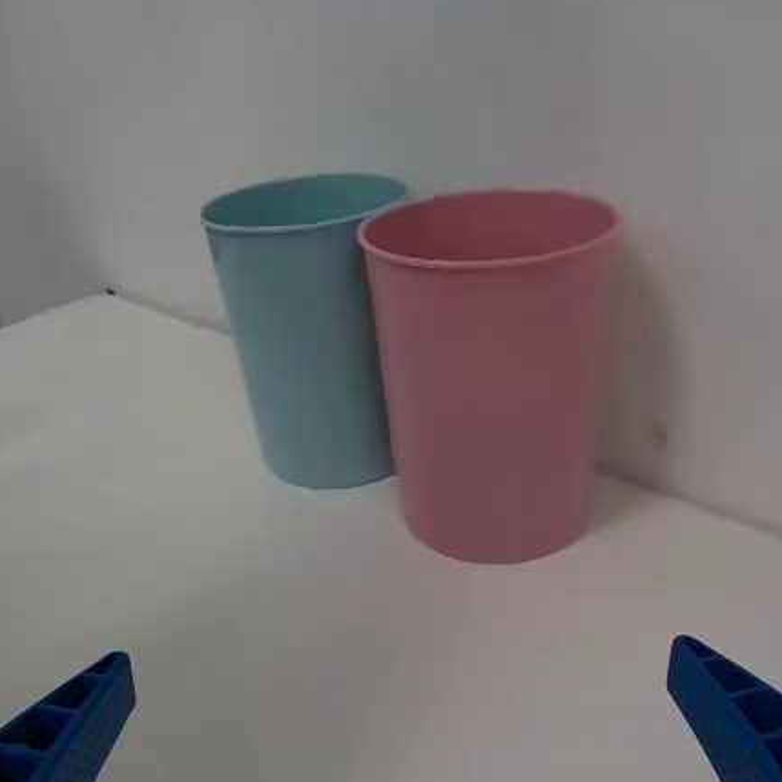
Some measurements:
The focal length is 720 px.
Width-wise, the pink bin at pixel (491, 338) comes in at 5.6 in.
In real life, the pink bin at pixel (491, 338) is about 10.5 in long.
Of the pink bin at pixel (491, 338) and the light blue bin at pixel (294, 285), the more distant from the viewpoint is the light blue bin.
